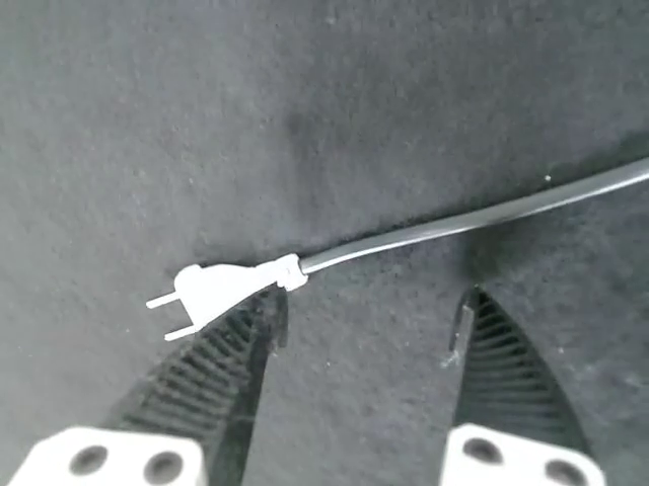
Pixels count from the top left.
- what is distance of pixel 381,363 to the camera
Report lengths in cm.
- It's roughly 15.0 centimeters from the lens.
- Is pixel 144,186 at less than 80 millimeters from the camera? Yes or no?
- No.
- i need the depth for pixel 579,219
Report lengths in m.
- It's about 0.114 meters away.
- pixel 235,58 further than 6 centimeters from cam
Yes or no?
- Yes.
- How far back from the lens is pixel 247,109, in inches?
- It's 5.2 inches away.
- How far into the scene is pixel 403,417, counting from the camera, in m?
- Estimated at 0.154 meters.
